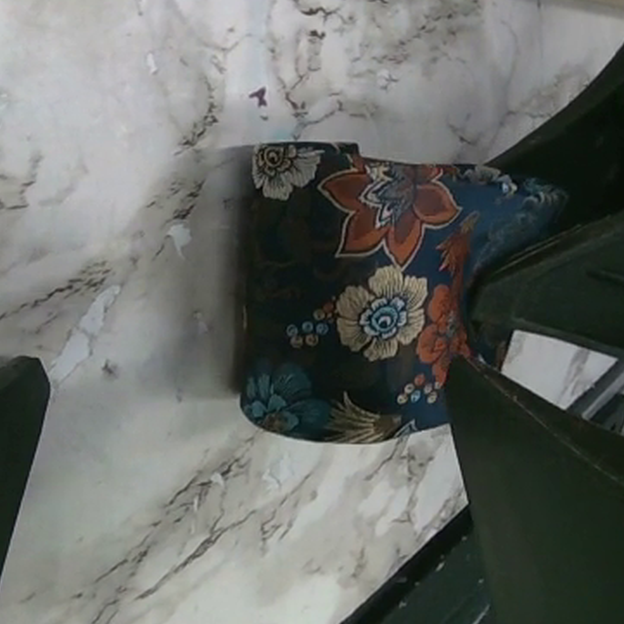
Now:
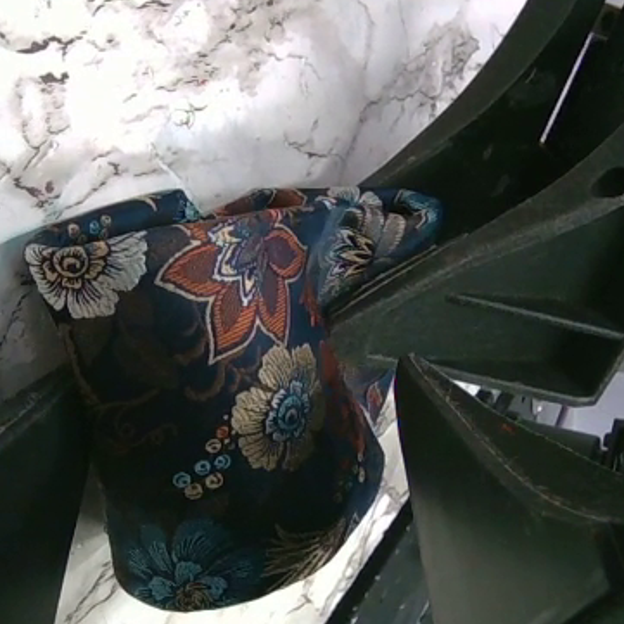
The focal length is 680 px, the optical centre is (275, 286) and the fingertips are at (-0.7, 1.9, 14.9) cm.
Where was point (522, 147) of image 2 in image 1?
out of view
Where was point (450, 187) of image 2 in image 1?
[565, 172]
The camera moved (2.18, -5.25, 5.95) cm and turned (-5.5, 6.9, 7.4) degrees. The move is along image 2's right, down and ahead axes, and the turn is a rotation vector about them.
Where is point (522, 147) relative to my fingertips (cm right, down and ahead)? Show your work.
Same point in image 1: out of view, so can't triangulate
Depth by eye: about 20.8 cm
Right of the camera = (x - centre x) * depth / focal length = (522 - 275) * 20.8 / 680 = 7.6 cm
Down from the camera = (y - centre y) * depth / focal length = (147 - 286) * 20.8 / 680 = -4.3 cm
From the fingertips = (right, down, depth) - fingertips = (7.6, -4.3, 20.8) - (-0.7, 1.9, 14.9) = (8.3, -6.2, 5.9) cm
If I closed now, would that point be between the fingertips? no
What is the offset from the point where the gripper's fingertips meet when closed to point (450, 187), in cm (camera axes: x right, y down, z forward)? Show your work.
Same point in image 1: (565, 172)
Lens distortion: small
With the camera's turn undone = (565, 172) rotated by (5.5, -6.9, -7.4) degrees = (457, 79)
Shift in y = 79 - 187 = -108 px
Pixels from centre = 79 - 286 = -207 px
Depth = (focal length * move down - pixels from centre * move ahead) / shift = (680 * (-5.25) - (-207) * 5.95) / (-108) = (-3570 - (-1231.65)) / (-108) = -2338.35 / (-108) = 21.7 cm
Right of the camera = (x - centre x) * depth / focal length = (450 - 275) * 21.7 / 680 = 5.6 cm
Down from the camera = (y - centre y) * depth / focal length = (187 - 286) * 21.7 / 680 = -3.2 cm
From the fingertips = (right, down, depth) - fingertips = (5.6, -3.2, 21.7) - (-0.7, 1.9, 14.9) = (6.3, -5.1, 6.8) cm
If I closed now, would that point be between the fingertips? no
